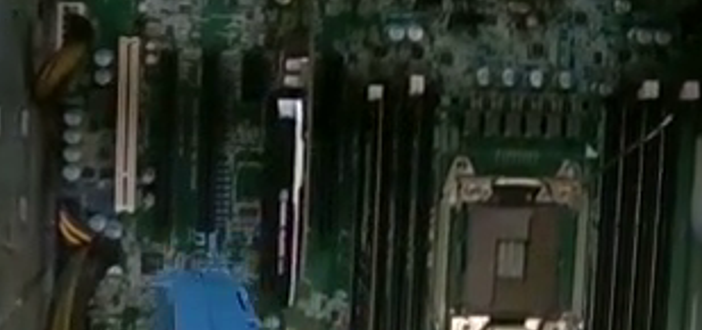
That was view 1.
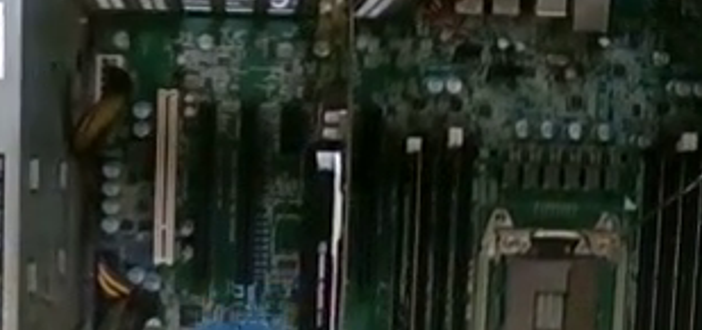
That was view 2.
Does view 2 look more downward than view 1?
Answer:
no
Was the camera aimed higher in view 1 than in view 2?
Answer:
no
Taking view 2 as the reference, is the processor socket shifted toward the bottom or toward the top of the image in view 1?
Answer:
toward the top
